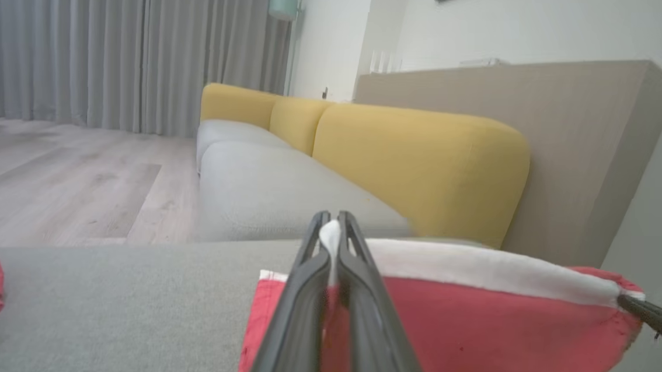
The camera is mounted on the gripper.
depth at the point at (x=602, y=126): 29.0 inches
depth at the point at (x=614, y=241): 33.2 inches
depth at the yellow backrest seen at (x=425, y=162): 35.2 inches
